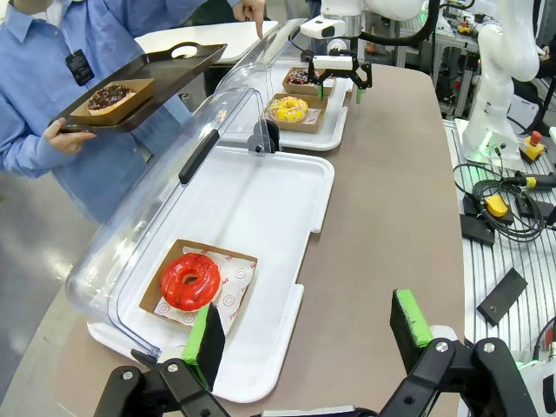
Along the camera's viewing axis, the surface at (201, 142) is 14.8 inches out.
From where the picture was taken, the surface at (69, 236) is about 66.6 inches away.
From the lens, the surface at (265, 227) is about 21.0 inches away.
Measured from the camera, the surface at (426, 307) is 16.5 inches away.
